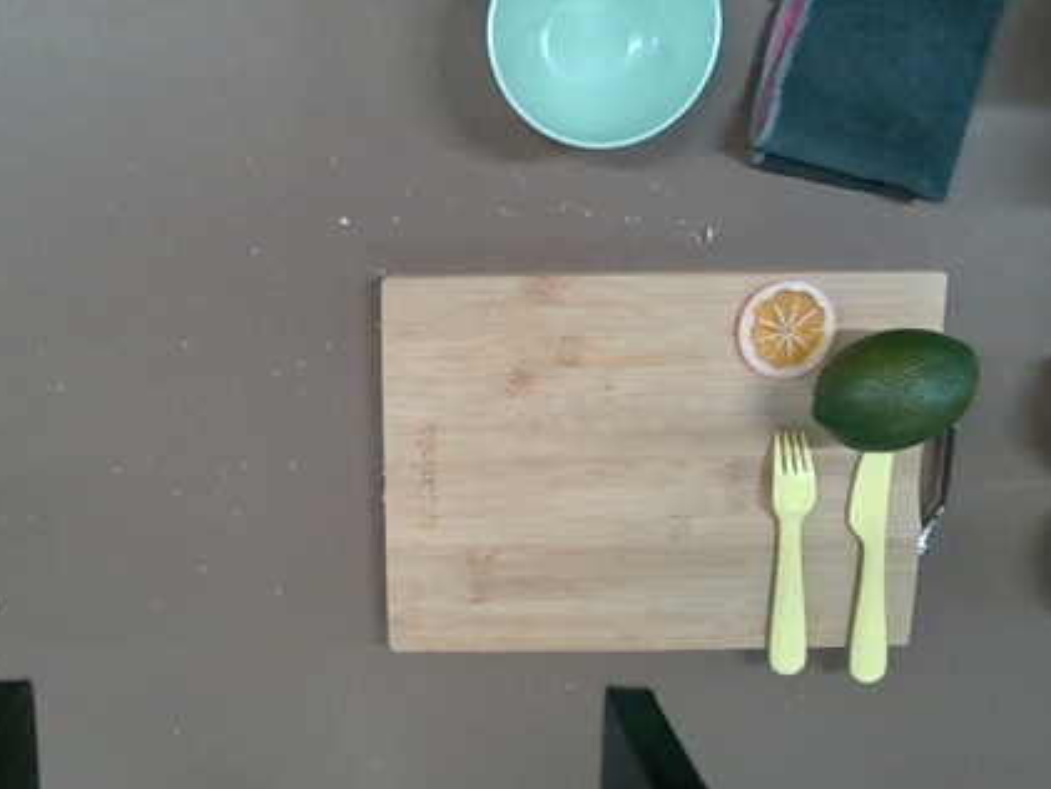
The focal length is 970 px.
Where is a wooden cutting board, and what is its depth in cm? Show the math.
Pixel: (581, 424)
Edges: (663, 276), (668, 649)
Span in the image = √((668 − 663)² + (649 − 276)²) = 373 px
Actual span ≈ 23.6 cm
Depth = focal length × actual span / span in the image = 970 × 23.6 / 373 = 61.4 cm
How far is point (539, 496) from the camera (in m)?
0.584
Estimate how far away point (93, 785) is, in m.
0.651
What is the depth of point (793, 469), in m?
0.567
